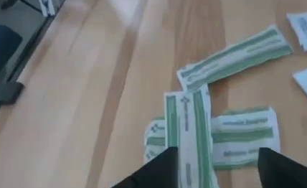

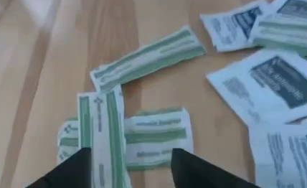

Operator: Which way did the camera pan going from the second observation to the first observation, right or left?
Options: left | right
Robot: left
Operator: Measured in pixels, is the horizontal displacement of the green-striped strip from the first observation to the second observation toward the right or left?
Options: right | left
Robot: left
